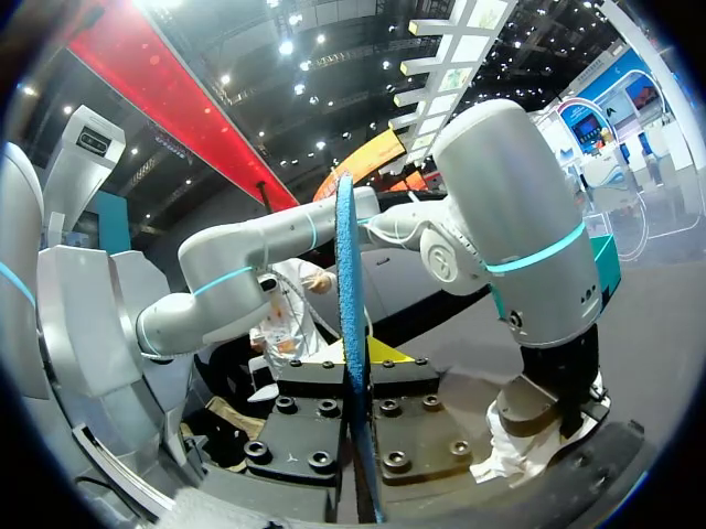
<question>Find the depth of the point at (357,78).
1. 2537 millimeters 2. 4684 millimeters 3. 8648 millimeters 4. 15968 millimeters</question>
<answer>2</answer>
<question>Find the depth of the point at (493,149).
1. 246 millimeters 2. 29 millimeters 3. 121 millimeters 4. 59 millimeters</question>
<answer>3</answer>
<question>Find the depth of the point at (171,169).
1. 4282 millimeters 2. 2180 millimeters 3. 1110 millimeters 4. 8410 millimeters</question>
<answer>1</answer>
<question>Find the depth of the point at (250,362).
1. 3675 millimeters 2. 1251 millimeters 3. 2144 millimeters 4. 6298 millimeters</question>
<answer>3</answer>
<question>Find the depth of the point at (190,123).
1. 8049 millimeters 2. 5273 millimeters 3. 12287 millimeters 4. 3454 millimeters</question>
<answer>4</answer>
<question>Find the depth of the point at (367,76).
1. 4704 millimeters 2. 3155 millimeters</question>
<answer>1</answer>
